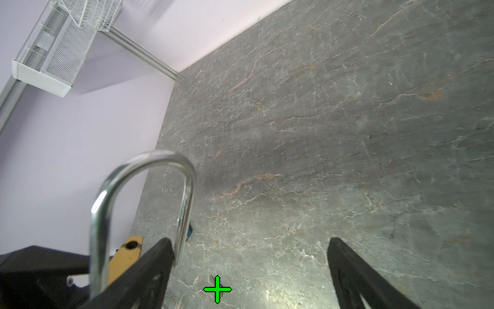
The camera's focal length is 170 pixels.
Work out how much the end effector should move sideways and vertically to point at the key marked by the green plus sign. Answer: Left 57mm, down 273mm.
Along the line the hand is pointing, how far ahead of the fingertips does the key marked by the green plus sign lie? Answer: 116mm.
